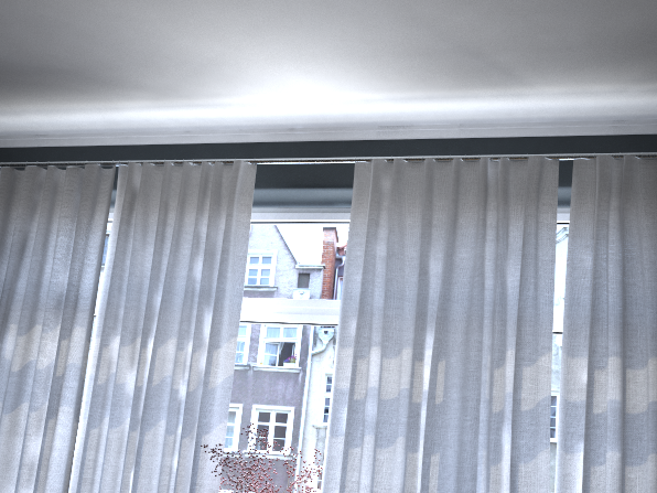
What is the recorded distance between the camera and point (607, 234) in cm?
373

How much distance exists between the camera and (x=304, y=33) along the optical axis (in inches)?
142

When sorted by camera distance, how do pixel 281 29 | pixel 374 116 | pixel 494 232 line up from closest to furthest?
1. pixel 281 29
2. pixel 494 232
3. pixel 374 116

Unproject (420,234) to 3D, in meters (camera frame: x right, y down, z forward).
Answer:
(0.37, -0.05, 3.96)

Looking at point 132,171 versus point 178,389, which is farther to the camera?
point 132,171

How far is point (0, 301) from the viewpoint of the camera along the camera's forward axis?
4412 millimetres

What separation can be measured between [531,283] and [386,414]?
748mm

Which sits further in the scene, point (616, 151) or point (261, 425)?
point (261, 425)

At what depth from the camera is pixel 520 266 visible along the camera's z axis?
3.78 metres

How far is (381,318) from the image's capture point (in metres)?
3.91

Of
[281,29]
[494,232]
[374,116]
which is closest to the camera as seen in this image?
[281,29]

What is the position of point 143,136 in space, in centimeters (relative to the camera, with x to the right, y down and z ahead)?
(-87, -52, 466)

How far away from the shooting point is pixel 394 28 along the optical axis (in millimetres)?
3493

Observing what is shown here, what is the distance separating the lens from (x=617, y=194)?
3.79 metres

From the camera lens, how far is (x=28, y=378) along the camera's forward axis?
431 centimetres

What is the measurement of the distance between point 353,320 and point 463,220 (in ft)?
1.96

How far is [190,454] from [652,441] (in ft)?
5.88

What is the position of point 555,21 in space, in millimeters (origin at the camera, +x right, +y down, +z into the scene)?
(767, -759, 3344)

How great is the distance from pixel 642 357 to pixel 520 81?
1141mm

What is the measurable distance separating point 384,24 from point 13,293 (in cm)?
214

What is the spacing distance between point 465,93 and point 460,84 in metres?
0.08

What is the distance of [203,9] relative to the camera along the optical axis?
3498mm
